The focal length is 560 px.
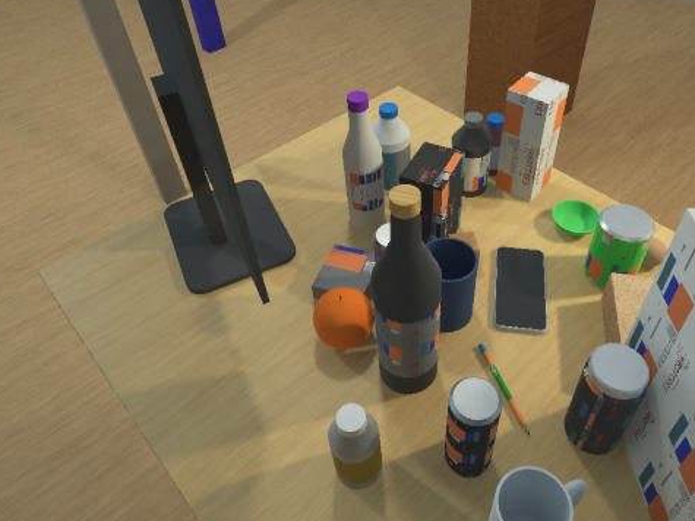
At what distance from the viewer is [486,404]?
550 millimetres

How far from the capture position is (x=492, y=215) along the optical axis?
0.912 metres

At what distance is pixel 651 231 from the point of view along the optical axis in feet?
2.334

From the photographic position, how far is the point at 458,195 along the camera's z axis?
83.3cm

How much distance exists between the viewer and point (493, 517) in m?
0.524

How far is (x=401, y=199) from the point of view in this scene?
1.682 ft

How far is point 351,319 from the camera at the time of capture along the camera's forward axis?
719 mm

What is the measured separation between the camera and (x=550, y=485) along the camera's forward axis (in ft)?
1.744

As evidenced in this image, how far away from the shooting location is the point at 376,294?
598mm

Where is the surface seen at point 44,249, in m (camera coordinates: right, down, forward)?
(-1.022, -0.045, 2.030)

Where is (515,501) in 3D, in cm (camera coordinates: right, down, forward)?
(17.8, 25.0, 58.9)

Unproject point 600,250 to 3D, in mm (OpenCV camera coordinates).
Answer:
(354, -13, 750)

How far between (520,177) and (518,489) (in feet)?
1.688
